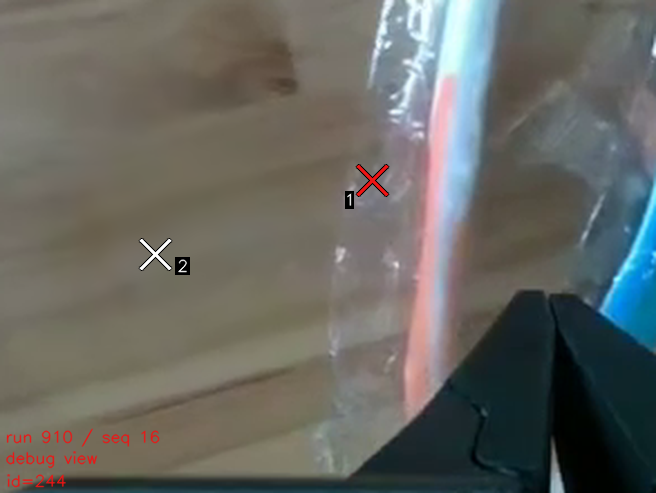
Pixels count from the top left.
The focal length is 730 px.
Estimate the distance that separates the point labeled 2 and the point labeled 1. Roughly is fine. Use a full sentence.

The estimated distance from the point labeled 1 to the point labeled 2 is 4 centimeters.

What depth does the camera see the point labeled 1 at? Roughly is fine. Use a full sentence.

The range from the camera to the point labeled 1 is 12 centimeters.

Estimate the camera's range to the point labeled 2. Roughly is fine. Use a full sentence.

The scene depth at the point labeled 2 is 12 centimeters.

